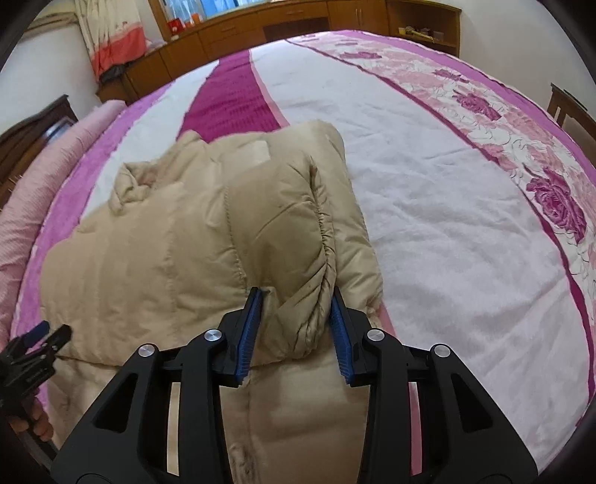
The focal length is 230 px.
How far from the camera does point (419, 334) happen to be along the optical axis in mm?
120

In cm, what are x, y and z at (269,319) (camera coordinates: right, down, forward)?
(-1.2, 4.1, 10.7)

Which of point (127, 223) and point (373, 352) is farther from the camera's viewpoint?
point (127, 223)

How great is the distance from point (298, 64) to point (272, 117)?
0.319 m

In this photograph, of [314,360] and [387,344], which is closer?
[387,344]

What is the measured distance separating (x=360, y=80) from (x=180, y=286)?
0.429m

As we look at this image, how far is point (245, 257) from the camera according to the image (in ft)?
0.375

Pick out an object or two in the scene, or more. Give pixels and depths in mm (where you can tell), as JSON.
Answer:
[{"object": "wooden chair", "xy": [570, 111]}, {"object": "jacket", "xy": [156, 260], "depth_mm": 128}, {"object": "gathered sleeve cuff", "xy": [317, 268], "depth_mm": 104}]

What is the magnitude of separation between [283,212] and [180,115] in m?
0.517

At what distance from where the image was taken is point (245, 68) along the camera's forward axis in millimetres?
586

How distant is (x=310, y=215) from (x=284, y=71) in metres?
0.525

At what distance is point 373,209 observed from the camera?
17.7cm

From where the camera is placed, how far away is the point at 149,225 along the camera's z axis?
14.6 centimetres

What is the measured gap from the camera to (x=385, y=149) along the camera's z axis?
0.703ft

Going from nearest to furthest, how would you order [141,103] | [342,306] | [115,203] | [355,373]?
[355,373]
[342,306]
[115,203]
[141,103]

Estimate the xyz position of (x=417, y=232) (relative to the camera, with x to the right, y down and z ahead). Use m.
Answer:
(0.094, -0.004, 0.156)

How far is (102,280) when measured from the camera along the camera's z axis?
0.136 metres

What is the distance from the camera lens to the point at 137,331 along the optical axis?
0.386ft
